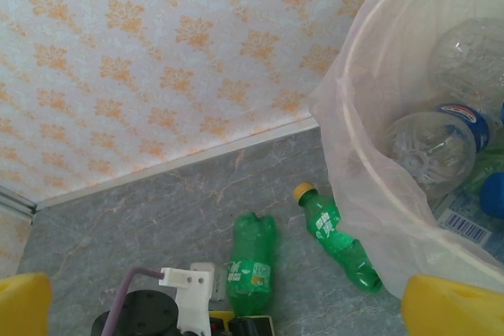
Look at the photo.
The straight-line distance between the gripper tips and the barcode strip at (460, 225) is 0.247 m.
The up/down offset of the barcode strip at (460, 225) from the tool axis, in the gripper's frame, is 0.088 m down.
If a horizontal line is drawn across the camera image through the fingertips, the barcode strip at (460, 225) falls above it.
